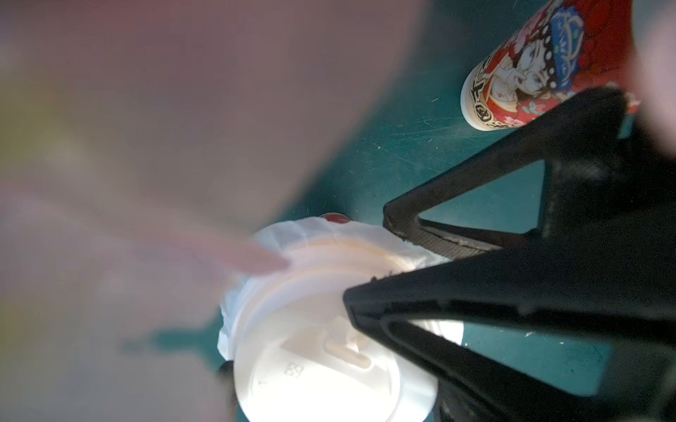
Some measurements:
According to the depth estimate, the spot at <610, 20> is 3.9 inches from the camera.
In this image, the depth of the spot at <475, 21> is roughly 8.5 inches.
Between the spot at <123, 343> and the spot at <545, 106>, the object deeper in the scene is the spot at <123, 343>.
